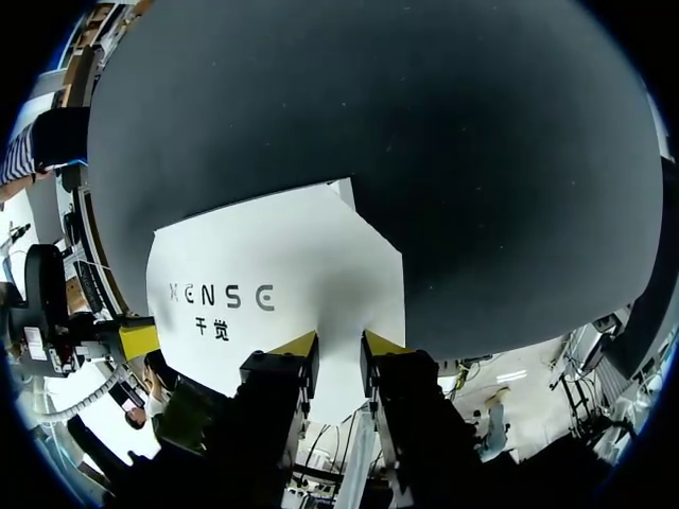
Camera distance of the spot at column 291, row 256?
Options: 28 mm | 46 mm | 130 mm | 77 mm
130 mm

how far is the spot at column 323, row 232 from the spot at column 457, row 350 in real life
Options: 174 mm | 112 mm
174 mm

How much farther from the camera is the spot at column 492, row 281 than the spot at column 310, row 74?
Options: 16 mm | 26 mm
26 mm

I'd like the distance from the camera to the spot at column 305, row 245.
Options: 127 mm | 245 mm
127 mm

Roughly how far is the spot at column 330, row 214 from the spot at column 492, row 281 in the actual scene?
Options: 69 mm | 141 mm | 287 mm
141 mm

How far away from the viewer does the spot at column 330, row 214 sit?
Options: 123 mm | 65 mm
123 mm

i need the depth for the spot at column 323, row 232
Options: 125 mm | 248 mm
125 mm

